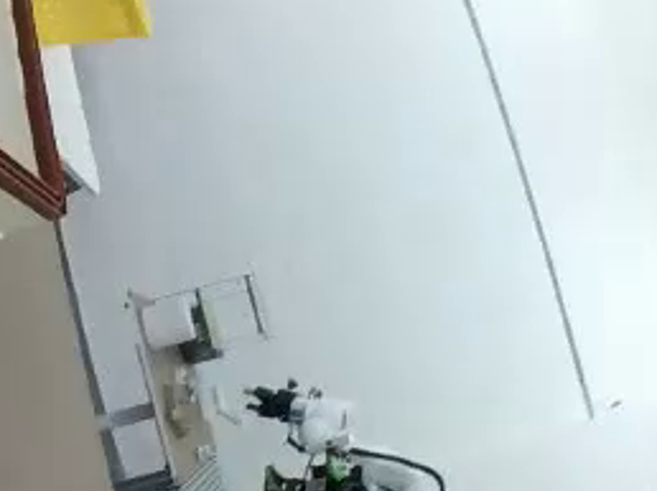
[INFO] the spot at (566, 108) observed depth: 168.0 in
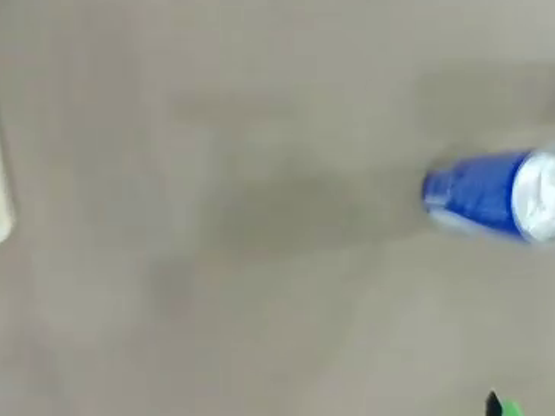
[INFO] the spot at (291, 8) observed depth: 14.8 in
